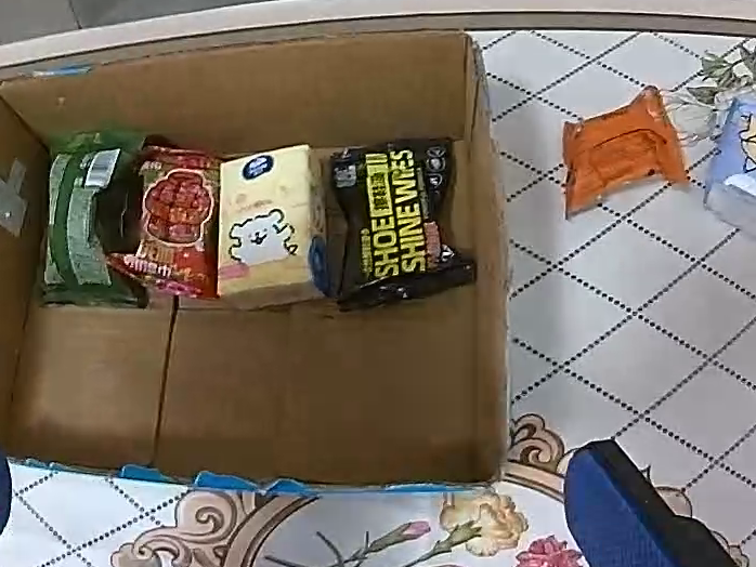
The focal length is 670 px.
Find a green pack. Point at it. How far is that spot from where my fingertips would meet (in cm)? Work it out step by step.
Where the fingertips would meet: pixel (288, 437), depth ≈ 12.9 cm
Green pack: pixel (94, 170), depth ≈ 45.2 cm
Forward = object depth − fingertip depth = 45.2 − 12.9 = 32.3 cm
Right of the fingertips ≈ -13.3 cm
Down from the fingertips ≈ -9.4 cm
Total distance = √(forward² + right² + down²) = √(32.3² + (-13.3)² + (-9.4)²) = 36.2 cm
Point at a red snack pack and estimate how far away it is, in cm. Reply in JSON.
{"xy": [172, 253], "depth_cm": 43.9}
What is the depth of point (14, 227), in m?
0.47
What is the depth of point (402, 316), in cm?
42.1
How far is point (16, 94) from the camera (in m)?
0.45
